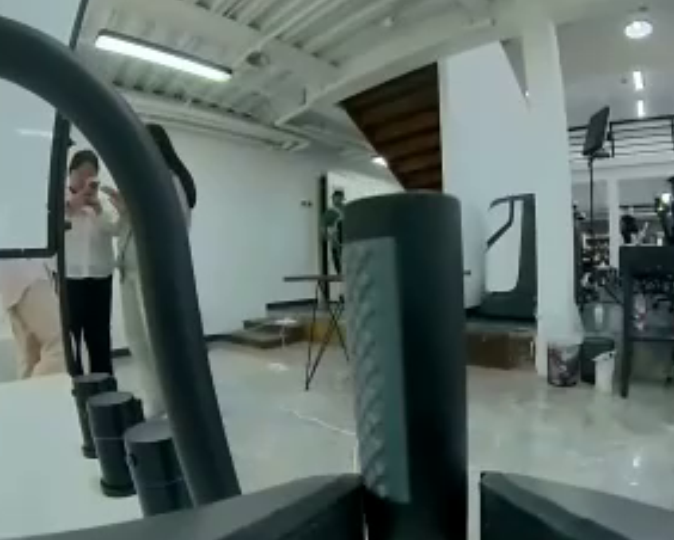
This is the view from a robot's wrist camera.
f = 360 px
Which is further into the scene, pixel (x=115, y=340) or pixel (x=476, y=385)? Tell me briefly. Of the pair pixel (x=115, y=340) and pixel (x=476, y=385), the one farther out is pixel (x=115, y=340).
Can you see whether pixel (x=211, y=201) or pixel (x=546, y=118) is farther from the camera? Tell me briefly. In this photo, of pixel (x=211, y=201) and pixel (x=546, y=118), the more distant one is pixel (x=211, y=201).
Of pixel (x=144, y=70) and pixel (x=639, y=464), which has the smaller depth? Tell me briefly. From the camera's viewpoint, the closer of pixel (x=144, y=70) and pixel (x=639, y=464) is pixel (x=639, y=464).
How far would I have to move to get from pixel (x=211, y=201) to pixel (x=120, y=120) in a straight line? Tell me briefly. distance from pixel (x=211, y=201) to pixel (x=120, y=120) is roughly 15.3 ft
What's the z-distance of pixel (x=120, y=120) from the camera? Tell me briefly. The range from the camera to pixel (x=120, y=120) is 0.5 ft.
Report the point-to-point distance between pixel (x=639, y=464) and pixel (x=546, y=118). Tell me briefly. The estimated distance from pixel (x=546, y=118) to pixel (x=639, y=464) is 7.4 ft.
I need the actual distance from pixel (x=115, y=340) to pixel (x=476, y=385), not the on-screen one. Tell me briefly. As the crow flies, pixel (x=115, y=340) to pixel (x=476, y=385) is 11.9 ft.
